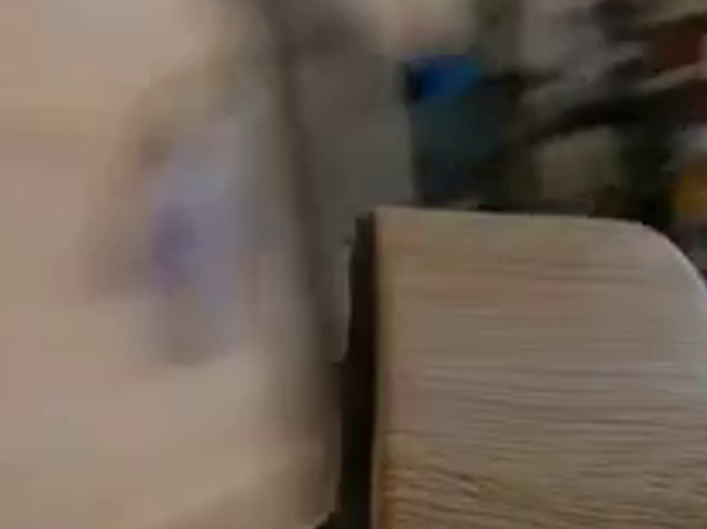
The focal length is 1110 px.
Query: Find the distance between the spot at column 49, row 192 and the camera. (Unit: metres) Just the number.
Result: 0.453
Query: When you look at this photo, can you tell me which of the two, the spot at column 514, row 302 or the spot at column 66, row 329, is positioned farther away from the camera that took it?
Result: spot at column 66, row 329
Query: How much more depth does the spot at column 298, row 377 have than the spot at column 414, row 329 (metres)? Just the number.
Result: 0.581
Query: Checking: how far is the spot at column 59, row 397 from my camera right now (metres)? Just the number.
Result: 0.433
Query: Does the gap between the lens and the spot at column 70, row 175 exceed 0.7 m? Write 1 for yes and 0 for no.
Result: 0
